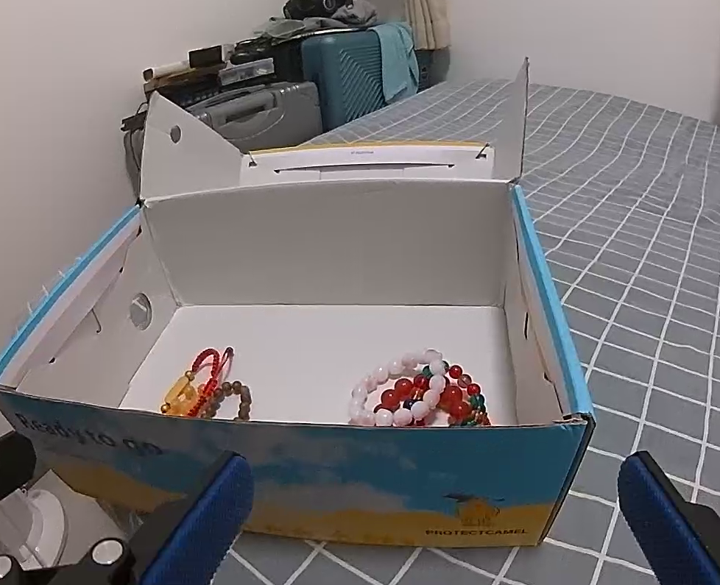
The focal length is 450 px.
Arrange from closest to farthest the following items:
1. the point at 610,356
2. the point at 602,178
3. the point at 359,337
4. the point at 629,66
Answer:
1. the point at 610,356
2. the point at 359,337
3. the point at 602,178
4. the point at 629,66

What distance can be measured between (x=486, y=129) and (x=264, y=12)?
73.6 centimetres

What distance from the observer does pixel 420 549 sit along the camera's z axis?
22.3cm

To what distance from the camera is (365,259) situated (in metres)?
0.390

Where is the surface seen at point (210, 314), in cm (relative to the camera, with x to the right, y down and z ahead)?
(-14.9, 2.0, 43.5)

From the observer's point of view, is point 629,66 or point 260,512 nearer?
point 260,512

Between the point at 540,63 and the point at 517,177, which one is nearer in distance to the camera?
the point at 517,177

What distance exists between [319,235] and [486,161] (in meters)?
0.288

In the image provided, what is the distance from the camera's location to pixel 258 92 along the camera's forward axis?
0.990 m

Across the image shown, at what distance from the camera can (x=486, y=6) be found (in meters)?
1.149

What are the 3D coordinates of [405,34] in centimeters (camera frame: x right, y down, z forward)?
(10.2, -76.7, 118.9)

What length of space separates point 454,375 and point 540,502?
0.433 ft

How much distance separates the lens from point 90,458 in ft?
0.737

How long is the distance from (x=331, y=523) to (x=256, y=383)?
15.8cm

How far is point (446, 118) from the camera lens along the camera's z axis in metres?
1.042

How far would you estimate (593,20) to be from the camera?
3.178 feet

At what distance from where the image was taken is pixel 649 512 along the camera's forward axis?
0.246 ft

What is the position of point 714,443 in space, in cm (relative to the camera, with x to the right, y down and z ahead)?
(24.2, 10.2, 22.9)

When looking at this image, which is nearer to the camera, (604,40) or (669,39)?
(669,39)

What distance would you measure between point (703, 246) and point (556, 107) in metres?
0.682

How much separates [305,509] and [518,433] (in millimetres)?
119

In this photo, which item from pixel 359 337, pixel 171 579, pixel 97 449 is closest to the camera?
pixel 171 579

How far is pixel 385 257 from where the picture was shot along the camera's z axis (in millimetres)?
385
